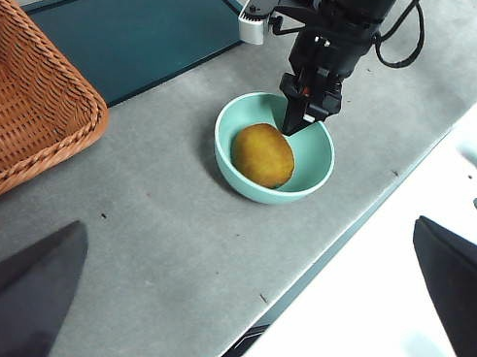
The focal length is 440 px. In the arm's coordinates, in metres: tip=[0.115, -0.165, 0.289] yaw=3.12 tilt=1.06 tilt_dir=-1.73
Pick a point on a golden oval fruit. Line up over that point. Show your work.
Golden oval fruit: at (263, 154)
Going straight down, the gripper lands: below the image
Error right in the image: about 0.065 m
Error up in the image: about 0.188 m
Image right, in the arm's axes = (cos(yaw), sin(yaw)) = (cos(3.12), sin(3.12)) = (-1.000, 0.022)
Image up, in the arm's axes = (-sin(yaw), cos(yaw)) = (-0.022, -1.000)
Move = error right * image right + error up * image up = 0.065 * (-1.000, 0.022) + 0.188 * (-0.022, -1.000) = (-0.069, -0.187) m
Goal = tip + move = (0.115, -0.165) + (-0.069, -0.187) = (0.046, -0.352) m
Distance to move = sqrt((-0.069)^2 + (-0.187)^2) = 0.199 m
Lined up before the move (within 0.02 m)? 0.199 >= 0.02, so no
